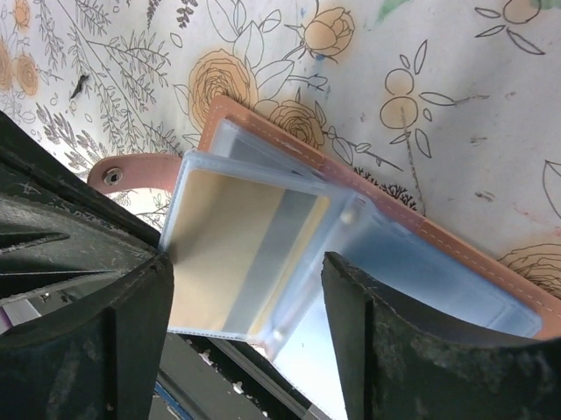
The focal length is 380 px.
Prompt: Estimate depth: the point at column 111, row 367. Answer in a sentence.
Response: From where the picture was taken, the point at column 111, row 367 is about 8.1 centimeters away.

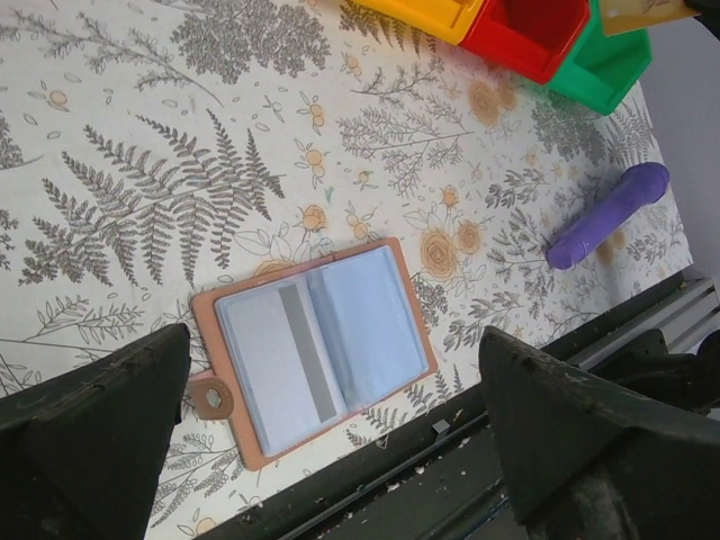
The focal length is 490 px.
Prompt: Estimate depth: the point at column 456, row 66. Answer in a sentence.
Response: From where the picture was taken, the point at column 456, row 66 is about 45.0 centimeters away.

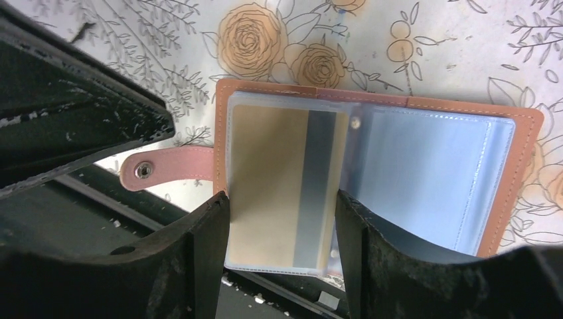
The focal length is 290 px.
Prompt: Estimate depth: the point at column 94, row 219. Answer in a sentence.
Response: From where the picture was taken, the point at column 94, row 219 is about 20.5 centimeters away.

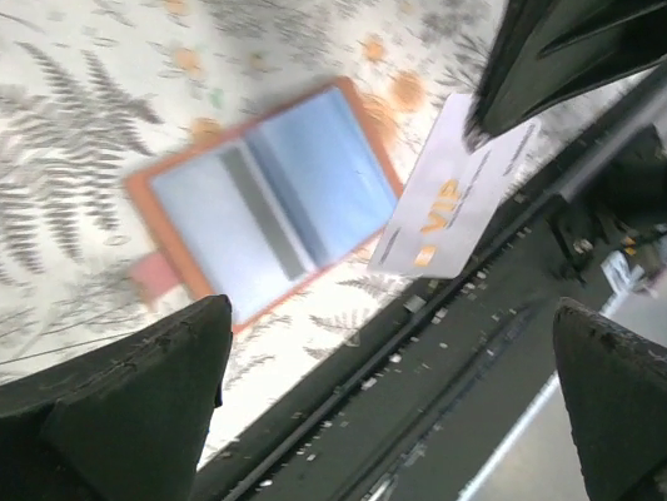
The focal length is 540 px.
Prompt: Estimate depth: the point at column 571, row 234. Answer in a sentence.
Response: From where the picture was taken, the point at column 571, row 234 is about 45.6 centimeters away.

